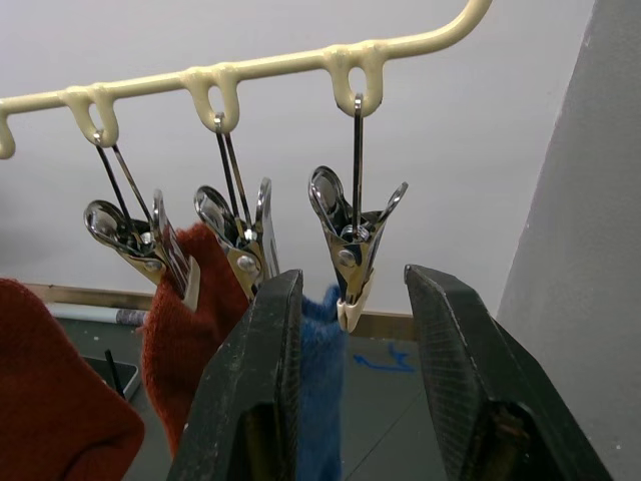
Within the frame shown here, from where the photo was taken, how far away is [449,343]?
74 millimetres

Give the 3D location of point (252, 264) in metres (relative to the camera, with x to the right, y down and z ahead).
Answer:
(-0.025, 0.009, 0.147)

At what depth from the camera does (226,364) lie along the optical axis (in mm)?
68

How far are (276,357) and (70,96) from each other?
0.16m

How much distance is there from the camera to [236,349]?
70mm

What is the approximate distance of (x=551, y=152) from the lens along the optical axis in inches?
31.11

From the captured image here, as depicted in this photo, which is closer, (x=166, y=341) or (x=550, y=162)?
(x=166, y=341)

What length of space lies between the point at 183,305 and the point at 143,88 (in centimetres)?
9.0

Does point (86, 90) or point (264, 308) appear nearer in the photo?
point (264, 308)

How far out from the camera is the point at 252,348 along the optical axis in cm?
6.9

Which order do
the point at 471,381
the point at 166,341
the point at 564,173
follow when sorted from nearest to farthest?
the point at 471,381
the point at 166,341
the point at 564,173

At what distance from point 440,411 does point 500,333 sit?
2.0cm

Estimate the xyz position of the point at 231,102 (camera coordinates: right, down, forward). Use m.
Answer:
(-0.036, -0.055, 0.158)

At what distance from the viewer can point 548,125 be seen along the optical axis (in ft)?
2.55

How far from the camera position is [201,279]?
0.16 metres

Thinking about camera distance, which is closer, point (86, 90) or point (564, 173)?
point (86, 90)

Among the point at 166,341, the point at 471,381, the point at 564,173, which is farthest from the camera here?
the point at 564,173

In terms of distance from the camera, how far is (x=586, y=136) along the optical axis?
693mm

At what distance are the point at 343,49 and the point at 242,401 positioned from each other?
123 millimetres

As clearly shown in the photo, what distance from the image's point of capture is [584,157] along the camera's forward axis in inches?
27.50

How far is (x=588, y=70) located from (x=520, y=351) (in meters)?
0.81

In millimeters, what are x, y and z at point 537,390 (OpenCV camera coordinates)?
(35, 24, 62)
